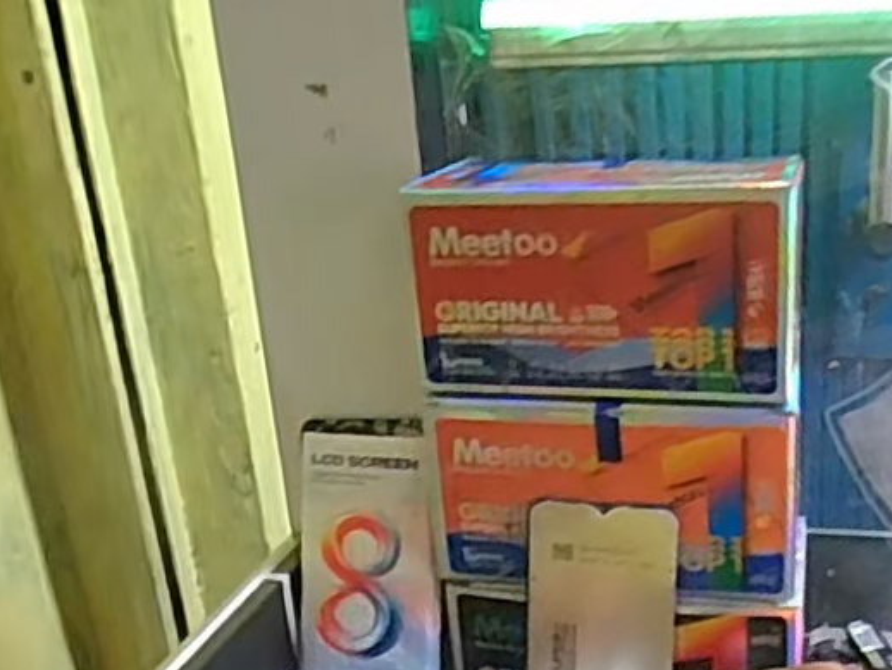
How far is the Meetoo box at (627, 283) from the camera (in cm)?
49.7
